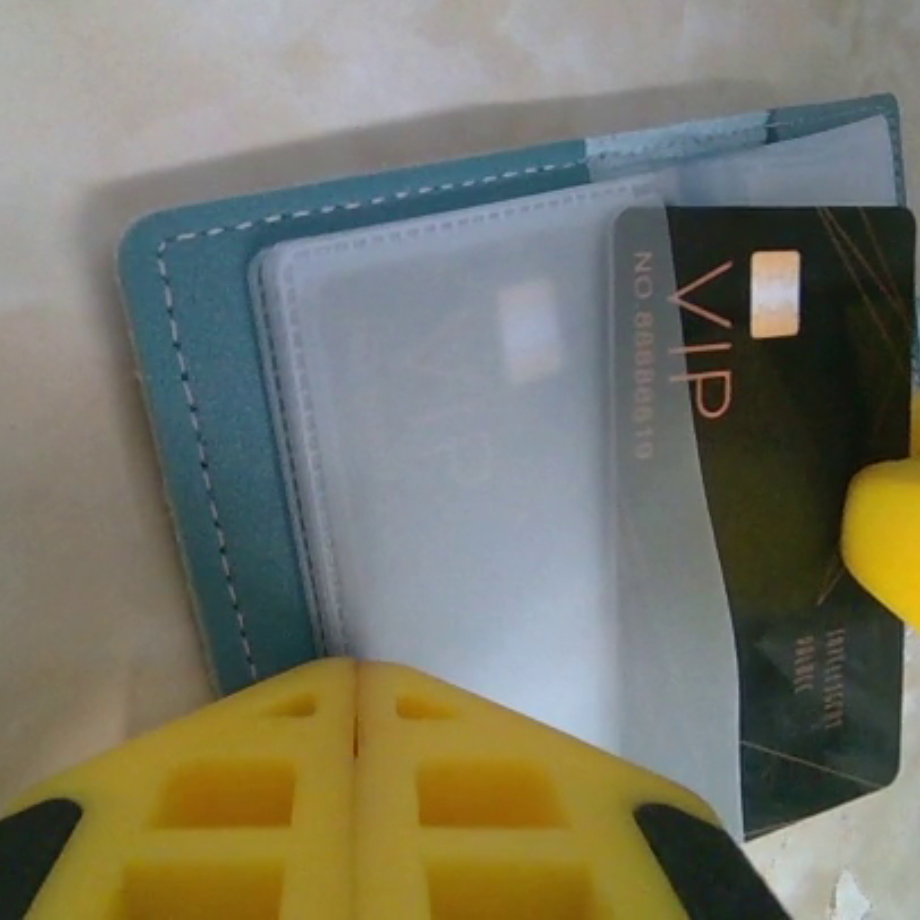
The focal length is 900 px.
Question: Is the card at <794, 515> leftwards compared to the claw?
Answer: no

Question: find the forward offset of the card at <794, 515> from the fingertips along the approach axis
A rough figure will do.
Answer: Around 1 in to go.

